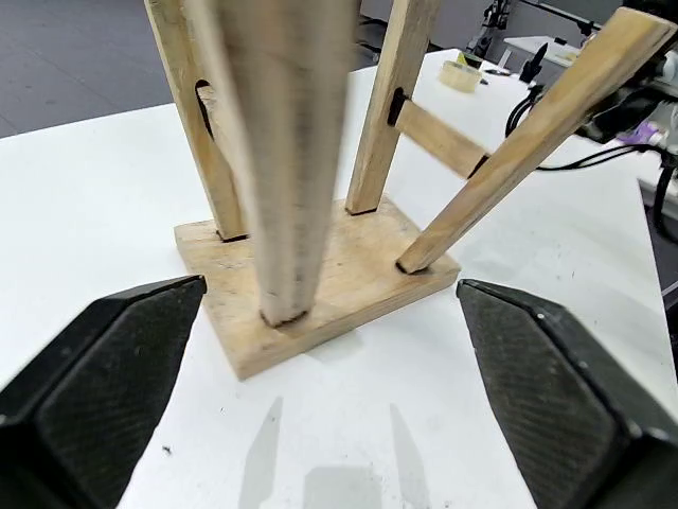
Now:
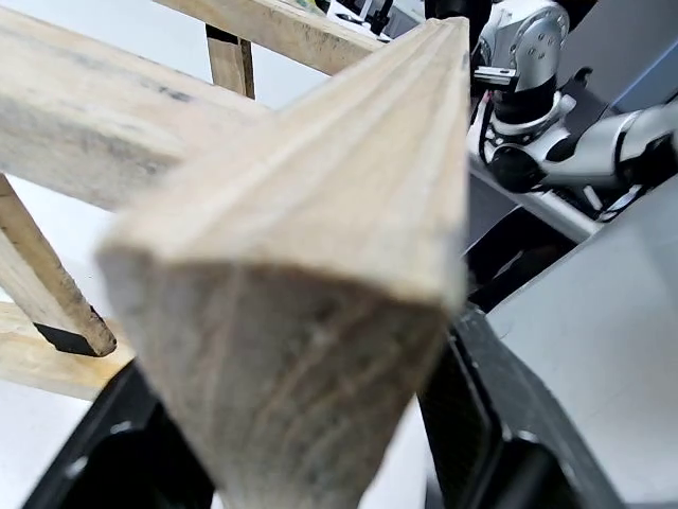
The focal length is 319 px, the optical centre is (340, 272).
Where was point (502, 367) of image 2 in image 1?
on the gripper
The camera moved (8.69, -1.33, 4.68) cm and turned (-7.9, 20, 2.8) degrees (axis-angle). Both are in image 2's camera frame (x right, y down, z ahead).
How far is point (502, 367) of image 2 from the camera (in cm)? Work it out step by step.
In image 1: it moves with the camera, so can't triangulate
Depth by eye ≈ 6.1 cm
